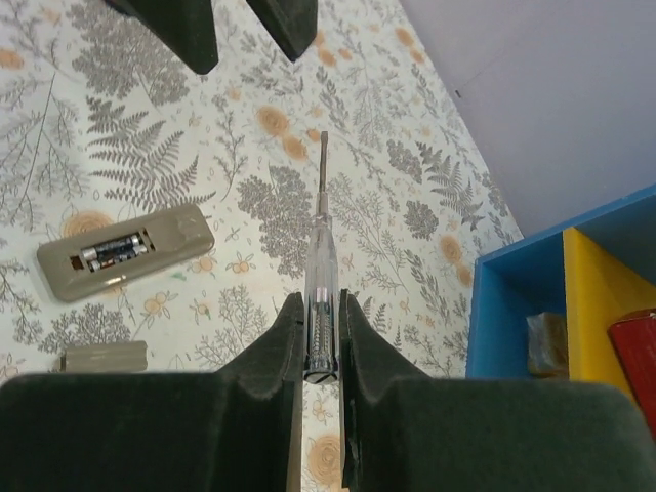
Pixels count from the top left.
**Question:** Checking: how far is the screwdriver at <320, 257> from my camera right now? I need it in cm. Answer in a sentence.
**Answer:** From where the picture was taken, the screwdriver at <320, 257> is about 14.4cm away.

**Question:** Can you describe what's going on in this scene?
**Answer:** A dark gripper is above a surface covered with a printed pattern of ferns, leaves and orange dots. A beige device with an open battery compartment lies on the left, with a smaller beige piece near it. On the right are a blue container and something yellow and red, next to a plain grey area.

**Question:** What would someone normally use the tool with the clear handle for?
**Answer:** Turning screws

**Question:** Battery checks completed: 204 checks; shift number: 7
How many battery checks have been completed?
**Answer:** 204 checks

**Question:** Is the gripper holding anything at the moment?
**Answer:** Yes, it is holding a screwdriver with a clear handle between its dark fingers.

